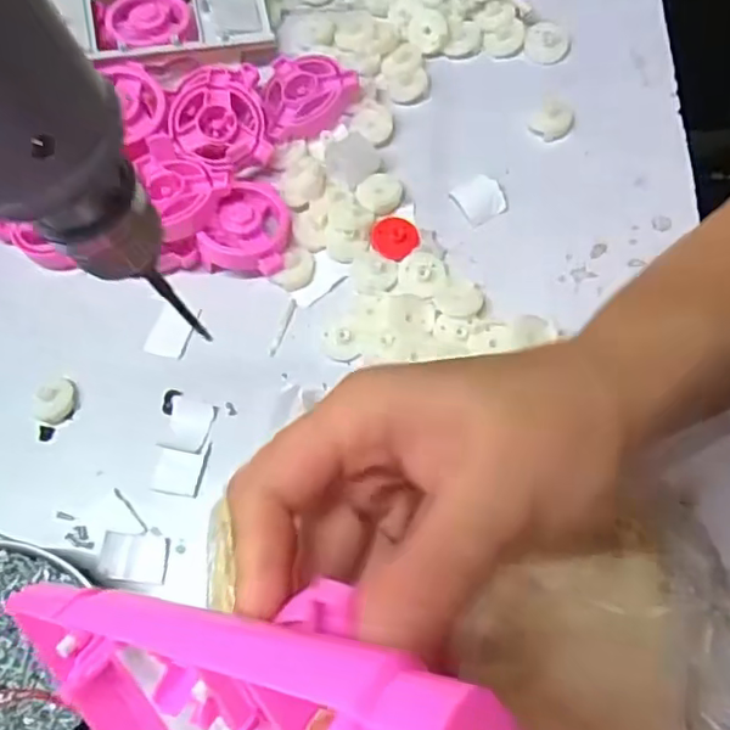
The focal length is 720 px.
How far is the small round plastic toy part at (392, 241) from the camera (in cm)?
35.8
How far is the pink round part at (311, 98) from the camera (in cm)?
38.5
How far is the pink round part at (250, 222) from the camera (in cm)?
36.5
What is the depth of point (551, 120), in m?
0.367
